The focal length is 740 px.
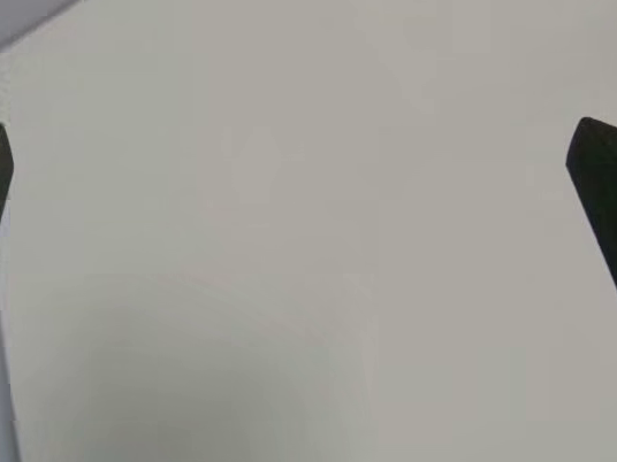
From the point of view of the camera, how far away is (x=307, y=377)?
43.7cm

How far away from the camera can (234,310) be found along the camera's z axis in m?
0.469

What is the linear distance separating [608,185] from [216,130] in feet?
1.386

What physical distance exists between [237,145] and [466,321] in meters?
0.194

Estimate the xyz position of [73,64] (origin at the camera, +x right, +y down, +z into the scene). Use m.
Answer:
(-0.196, -0.138, 0.594)

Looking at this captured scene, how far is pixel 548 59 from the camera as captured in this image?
442 mm

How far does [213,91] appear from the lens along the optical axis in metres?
0.528

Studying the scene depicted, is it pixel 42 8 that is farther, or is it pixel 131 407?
pixel 42 8

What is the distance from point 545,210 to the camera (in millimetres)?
417

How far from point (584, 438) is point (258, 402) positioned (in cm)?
17.5

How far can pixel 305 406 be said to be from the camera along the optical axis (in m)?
0.432

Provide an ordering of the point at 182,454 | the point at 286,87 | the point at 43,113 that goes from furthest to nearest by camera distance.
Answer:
the point at 43,113 → the point at 286,87 → the point at 182,454

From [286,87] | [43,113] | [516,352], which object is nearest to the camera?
[516,352]

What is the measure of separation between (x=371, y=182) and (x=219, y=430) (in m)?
0.175

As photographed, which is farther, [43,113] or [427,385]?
[43,113]

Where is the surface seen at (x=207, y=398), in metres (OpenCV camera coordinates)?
(-0.063, 0.102, 0.457)

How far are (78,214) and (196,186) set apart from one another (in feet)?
0.328

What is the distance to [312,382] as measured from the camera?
0.436 metres

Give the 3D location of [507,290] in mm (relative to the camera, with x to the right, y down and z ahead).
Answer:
(105, 31, 411)

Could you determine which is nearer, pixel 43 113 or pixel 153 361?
pixel 153 361

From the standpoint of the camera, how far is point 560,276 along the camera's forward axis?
0.403m

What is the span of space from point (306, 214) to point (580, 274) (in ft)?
0.531

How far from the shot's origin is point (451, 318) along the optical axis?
0.418m
